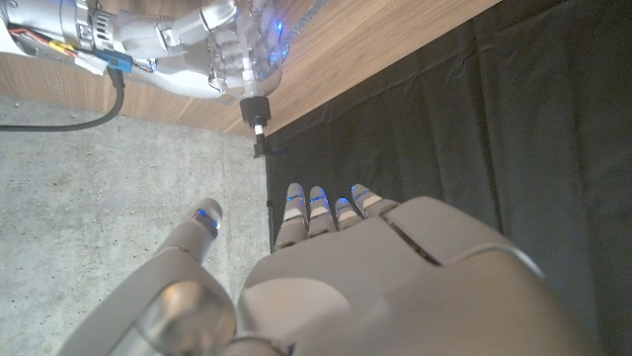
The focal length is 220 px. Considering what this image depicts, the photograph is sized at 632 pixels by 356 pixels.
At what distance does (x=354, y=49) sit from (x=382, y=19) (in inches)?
3.26

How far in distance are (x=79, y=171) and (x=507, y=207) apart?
1.012 metres

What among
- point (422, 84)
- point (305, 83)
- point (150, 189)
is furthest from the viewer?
point (150, 189)

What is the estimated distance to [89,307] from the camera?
1.878 feet

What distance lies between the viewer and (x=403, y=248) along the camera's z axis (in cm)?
6.1

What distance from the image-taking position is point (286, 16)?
383 millimetres

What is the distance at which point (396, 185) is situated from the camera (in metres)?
0.552

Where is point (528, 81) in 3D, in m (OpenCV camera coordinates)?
(0.374, -0.160, 0.380)

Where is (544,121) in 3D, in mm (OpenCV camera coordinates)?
(393, -96, 372)

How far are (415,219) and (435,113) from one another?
50.2cm

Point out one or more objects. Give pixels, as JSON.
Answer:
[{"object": "bottle", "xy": [259, 44]}]

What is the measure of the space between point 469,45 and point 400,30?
0.138 metres

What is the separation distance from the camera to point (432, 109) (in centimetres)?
48.6

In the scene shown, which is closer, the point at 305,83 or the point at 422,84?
the point at 422,84

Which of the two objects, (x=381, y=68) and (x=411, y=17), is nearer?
(x=411, y=17)

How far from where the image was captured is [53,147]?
57.4 cm

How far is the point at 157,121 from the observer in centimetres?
72.5

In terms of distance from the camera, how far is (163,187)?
0.719 metres
